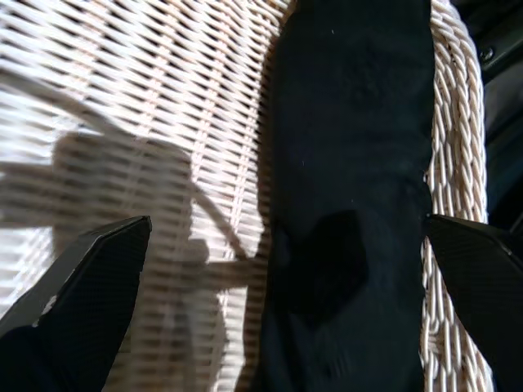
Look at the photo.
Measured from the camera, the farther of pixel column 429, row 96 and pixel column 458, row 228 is pixel column 429, row 96.
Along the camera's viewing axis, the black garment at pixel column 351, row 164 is 139 mm out.
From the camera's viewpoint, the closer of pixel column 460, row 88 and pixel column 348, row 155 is pixel column 348, row 155.
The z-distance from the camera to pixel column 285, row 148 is 143 mm.
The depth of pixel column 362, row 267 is 130 mm.
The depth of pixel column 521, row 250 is 73 mm.
